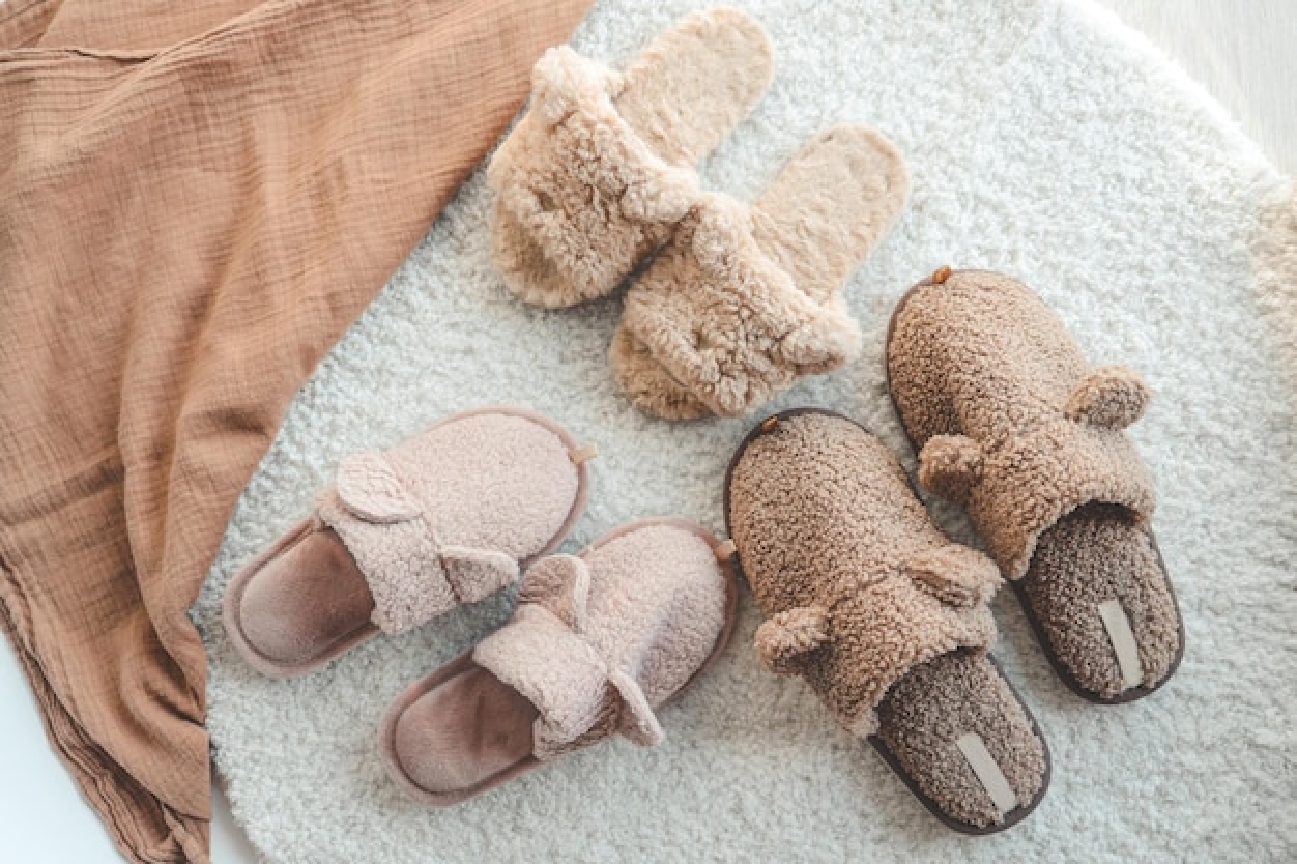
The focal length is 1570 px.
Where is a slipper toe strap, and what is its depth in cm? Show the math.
Location: (587, 173)
Edges: (537, 63), (628, 268)
Size in pixels = √((628 - 537)² + (268 - 63)²) = 224 px
Actual size ≈ 13.3 cm
Distance from the camera = focal length × actual size / size in pixels = 1570 × 13.3 / 224 = 93.2 cm
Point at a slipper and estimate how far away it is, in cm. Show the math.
Location: (1041, 471)
Edges: (937, 272), (1153, 686)
Size in pixels = √((1153 - 937)² + (686 - 272)²) = 467 px
Actual size ≈ 27.4 cm
Distance from the camera = focal length × actual size / size in pixels = 1570 × 27.4 / 467 = 92.1 cm
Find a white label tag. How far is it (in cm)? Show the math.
Location: (1121, 643)
Edges: (1109, 601), (1136, 684)
Size in pixels = √((1136 - 1109)² + (684 - 601)²) = 87 px
Actual size ≈ 5.1 cm
Distance from the camera = focal length × actual size / size in pixels = 1570 × 5.1 / 87 = 92.0 cm
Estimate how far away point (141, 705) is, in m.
0.933
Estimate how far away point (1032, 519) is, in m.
0.894
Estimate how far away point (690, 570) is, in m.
0.945
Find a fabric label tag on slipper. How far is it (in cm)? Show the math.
Location: (987, 771)
Edges: (964, 734), (1012, 809)
Size in pixels = √((1012 - 964)² + (809 - 734)²) = 89 px
Actual size ≈ 5.2 cm
Distance from the camera = focal length × actual size / size in pixels = 1570 × 5.2 / 89 = 91.7 cm
